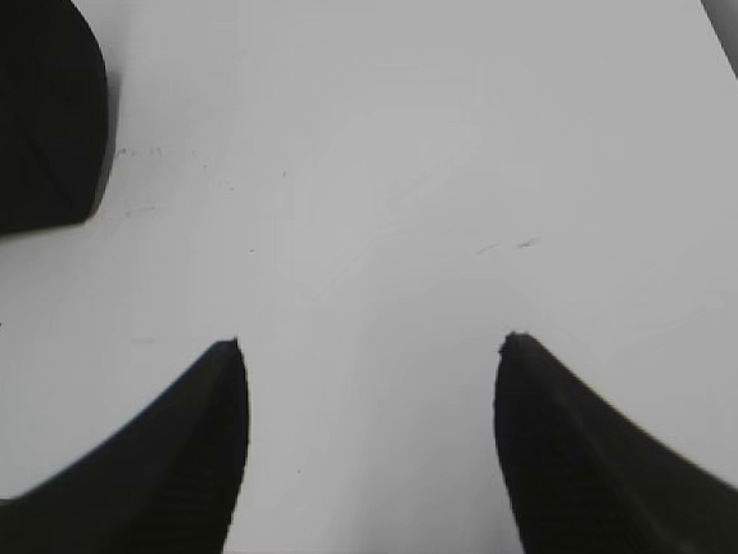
I'd like the distance from the camera to the bag at pixel (23, 102).
a: 23.9 centimeters b: 34.6 centimeters c: 50.0 centimeters
b: 34.6 centimeters
Next, the distance between the bag at pixel (23, 102) and point (27, 431).
a: 3.7 centimeters b: 8.1 centimeters c: 17.7 centimeters
c: 17.7 centimeters
depth from camera for point (612, 332)
a: 17.2 centimeters b: 35.2 centimeters c: 72.1 centimeters d: 147.8 centimeters
b: 35.2 centimeters
Is point (659, 503) farther from the camera than point (62, 235), or is it the other way around?
a: point (62, 235) b: point (659, 503)
a: point (62, 235)
Depth to point (484, 333), please.
a: 35.6 centimeters b: 69.9 centimeters c: 18.1 centimeters
a: 35.6 centimeters
